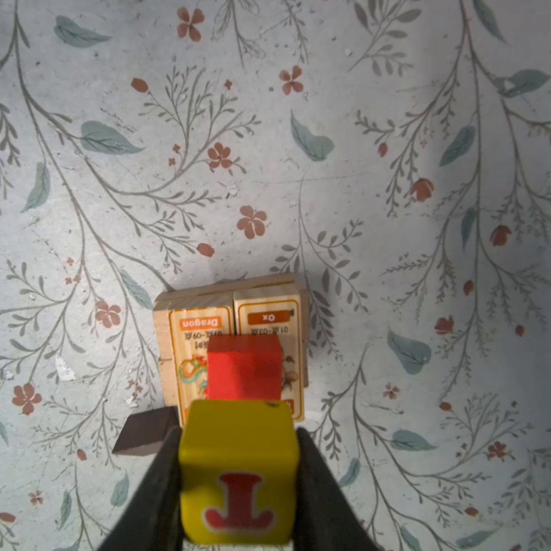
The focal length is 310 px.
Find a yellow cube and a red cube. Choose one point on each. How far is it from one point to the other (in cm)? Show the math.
Yellow cube: pixel (238, 446), depth ≈ 7.7 cm
Red cube: pixel (244, 358), depth ≈ 12.3 cm
Offset across the image ≈ 0.8 cm
Depth offset = 12.3 − 7.7 = 4.6 cm
Distance = √(offset across the image² + depth offset²) = √(0.8² + 4.6²) = 4.7 cm
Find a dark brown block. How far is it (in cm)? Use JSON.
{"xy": [147, 425], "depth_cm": 18.0}
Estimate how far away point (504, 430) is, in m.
0.202
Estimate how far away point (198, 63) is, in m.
0.152
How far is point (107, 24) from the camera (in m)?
0.147
